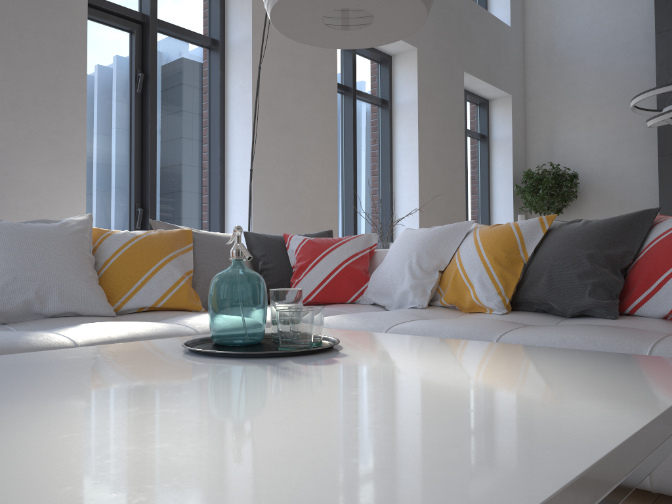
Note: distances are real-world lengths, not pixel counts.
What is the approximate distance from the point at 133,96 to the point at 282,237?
1.85m

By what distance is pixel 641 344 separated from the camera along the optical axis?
1508mm

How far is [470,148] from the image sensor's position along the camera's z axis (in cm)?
805

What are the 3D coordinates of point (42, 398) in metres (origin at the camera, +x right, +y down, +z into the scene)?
(-0.38, 0.19, 0.75)

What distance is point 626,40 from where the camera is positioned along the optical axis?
7438mm

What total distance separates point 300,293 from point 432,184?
529 centimetres

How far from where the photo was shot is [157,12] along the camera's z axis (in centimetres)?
430

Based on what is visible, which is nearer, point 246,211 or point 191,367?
point 191,367

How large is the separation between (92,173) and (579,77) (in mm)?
6498

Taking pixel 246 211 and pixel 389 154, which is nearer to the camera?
pixel 246 211

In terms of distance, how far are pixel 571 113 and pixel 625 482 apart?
26.8 ft

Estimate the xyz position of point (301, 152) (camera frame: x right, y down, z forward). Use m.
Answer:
(-0.29, -0.84, 4.91)

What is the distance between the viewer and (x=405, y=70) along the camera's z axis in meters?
6.37

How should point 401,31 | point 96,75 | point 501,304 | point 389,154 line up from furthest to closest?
point 389,154 → point 96,75 → point 501,304 → point 401,31

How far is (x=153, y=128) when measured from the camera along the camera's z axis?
4259 millimetres

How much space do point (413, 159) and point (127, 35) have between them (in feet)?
10.4

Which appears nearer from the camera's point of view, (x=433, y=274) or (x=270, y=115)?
(x=433, y=274)

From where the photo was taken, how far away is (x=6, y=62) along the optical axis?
3.22 metres

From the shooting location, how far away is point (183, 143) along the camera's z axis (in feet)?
15.1

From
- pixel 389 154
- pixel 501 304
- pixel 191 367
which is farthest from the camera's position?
pixel 389 154

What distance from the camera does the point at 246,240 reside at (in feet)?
10.9

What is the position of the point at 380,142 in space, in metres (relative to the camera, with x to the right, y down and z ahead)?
(0.50, -1.23, 6.51)

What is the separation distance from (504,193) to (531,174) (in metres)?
0.46
